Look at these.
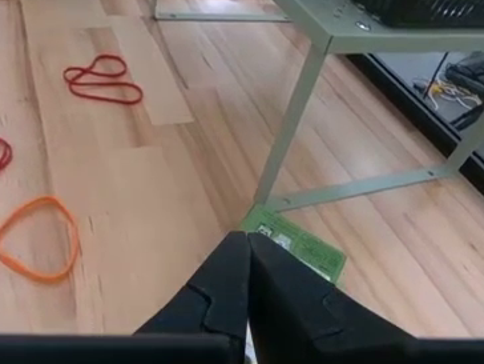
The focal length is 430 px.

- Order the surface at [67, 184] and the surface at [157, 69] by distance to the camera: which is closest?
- The surface at [67, 184].
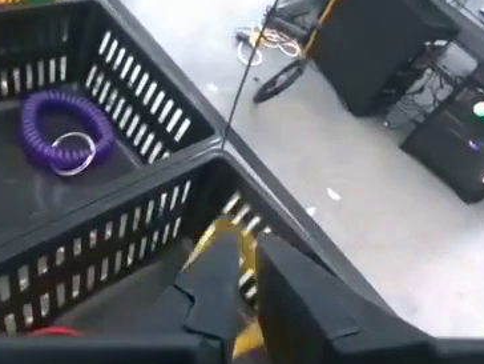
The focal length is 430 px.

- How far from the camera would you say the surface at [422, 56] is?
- Roughly 2.137m.
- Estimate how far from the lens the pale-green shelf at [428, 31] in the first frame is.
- Roughly 0.279m.
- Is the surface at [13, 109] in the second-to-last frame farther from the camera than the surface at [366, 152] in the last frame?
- No.
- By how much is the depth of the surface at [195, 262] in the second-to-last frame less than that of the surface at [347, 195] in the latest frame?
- 1.615m.
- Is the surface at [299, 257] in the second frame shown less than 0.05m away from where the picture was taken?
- No.
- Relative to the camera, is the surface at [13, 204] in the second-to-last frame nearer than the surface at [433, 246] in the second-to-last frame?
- Yes.
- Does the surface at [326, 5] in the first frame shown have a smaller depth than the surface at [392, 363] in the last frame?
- No.
